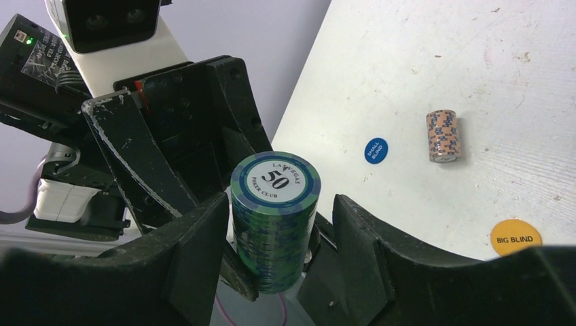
The gap between the jaw tips and the blue disc near (377, 147) is about 0.424 m.
Only counting the approach direction, the yellow disc near (515, 234) is forward of the fingertip plane by 0.070 m.
The sideways correction needed to align the end effector with the yellow disc near (515, 234) is 0.269 m to the right.
